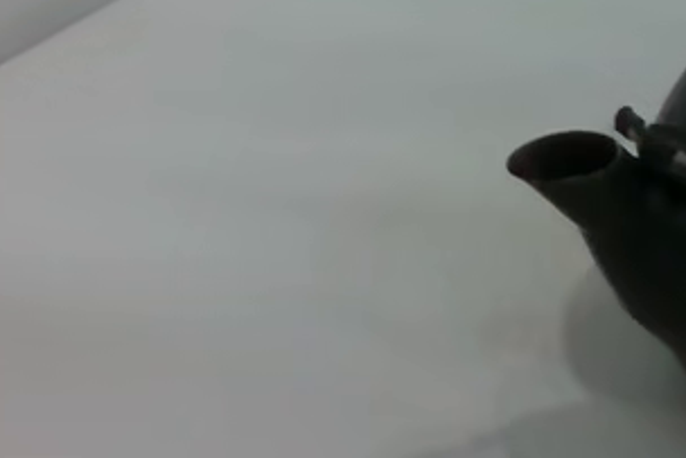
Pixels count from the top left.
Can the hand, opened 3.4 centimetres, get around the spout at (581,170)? Yes
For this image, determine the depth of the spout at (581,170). 24.2 centimetres
